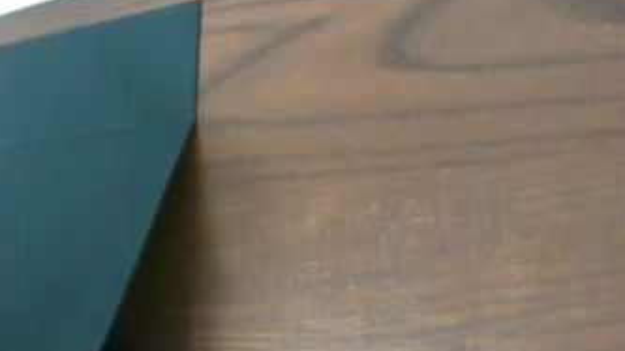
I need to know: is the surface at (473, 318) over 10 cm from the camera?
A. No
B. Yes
B
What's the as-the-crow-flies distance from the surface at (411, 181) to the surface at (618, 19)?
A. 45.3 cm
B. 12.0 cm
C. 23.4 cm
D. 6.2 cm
B
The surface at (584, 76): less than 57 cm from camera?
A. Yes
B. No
A
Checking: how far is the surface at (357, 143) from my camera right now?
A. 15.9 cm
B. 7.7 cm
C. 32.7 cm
C
